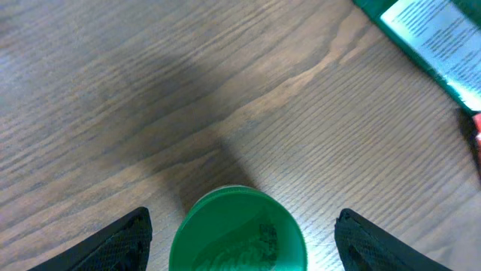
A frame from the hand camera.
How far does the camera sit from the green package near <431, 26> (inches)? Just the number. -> 8.8
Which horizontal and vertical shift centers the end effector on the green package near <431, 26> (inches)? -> 6.9 right / 2.5 up
